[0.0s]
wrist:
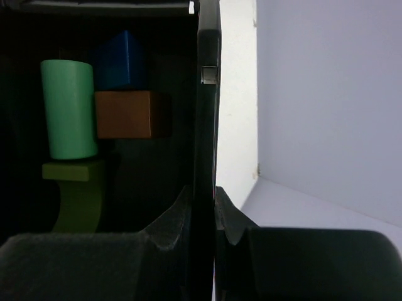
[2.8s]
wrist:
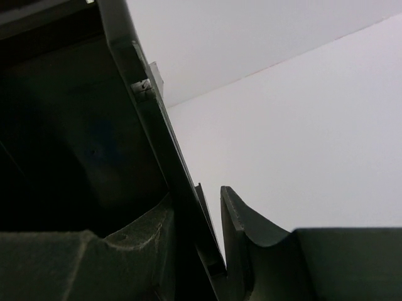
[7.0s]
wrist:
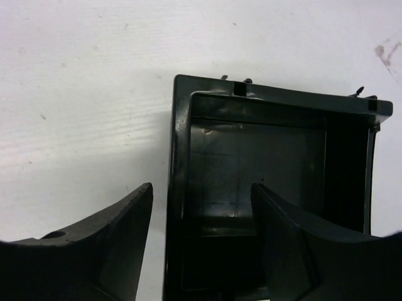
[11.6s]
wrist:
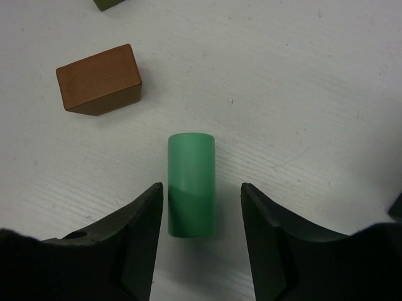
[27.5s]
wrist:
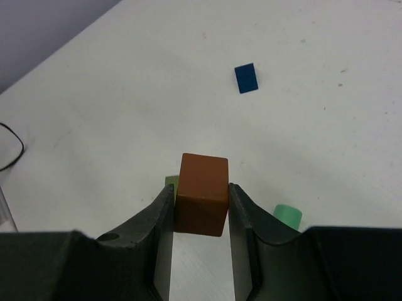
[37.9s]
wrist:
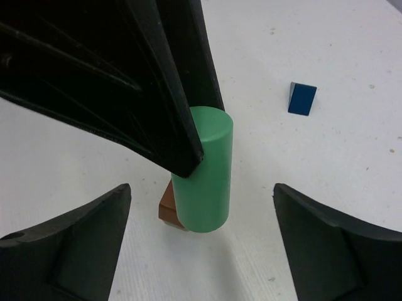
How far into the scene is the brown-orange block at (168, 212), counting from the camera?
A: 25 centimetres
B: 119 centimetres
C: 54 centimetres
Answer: A
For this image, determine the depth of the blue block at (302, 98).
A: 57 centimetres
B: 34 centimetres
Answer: B
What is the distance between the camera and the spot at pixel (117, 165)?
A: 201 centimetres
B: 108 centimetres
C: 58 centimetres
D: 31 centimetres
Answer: D
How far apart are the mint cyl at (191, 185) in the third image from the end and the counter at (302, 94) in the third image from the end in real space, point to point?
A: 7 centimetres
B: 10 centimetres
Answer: B
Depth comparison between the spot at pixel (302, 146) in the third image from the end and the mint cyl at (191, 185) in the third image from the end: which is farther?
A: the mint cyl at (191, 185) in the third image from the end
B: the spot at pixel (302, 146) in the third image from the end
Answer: B
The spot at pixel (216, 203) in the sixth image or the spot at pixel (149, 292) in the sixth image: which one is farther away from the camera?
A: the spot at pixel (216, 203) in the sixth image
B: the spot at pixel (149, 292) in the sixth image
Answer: B
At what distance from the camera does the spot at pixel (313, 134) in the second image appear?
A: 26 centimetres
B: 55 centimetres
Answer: B
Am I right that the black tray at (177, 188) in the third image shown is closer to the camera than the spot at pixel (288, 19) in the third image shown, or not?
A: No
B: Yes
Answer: B
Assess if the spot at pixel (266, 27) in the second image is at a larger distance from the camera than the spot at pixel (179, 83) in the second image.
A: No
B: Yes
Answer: A
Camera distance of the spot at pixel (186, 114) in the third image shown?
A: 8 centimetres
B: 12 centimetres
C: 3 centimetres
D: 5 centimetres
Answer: B
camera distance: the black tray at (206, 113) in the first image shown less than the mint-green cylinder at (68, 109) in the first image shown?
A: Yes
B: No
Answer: A
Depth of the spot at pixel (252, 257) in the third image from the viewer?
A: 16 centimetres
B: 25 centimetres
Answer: A
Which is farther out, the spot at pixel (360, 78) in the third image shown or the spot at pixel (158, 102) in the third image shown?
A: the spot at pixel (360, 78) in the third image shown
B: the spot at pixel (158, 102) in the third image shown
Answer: A
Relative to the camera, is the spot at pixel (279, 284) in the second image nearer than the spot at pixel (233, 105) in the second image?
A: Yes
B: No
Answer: A
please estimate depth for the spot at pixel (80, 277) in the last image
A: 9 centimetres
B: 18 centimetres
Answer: A
